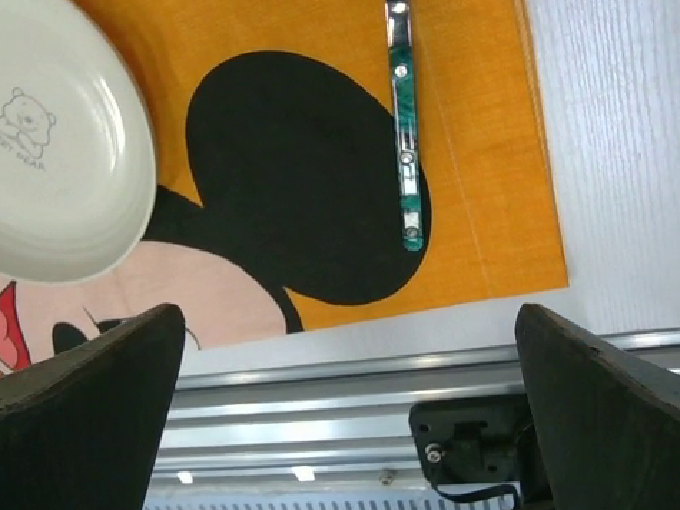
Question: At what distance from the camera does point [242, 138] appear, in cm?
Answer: 32.3 centimetres.

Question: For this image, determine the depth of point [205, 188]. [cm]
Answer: 34.4 centimetres.

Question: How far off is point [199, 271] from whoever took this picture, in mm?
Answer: 374 millimetres.

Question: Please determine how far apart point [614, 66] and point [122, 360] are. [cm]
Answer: 26.1 centimetres.

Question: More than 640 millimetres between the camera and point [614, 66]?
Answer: No.

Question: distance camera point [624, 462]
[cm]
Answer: 9.0 centimetres.

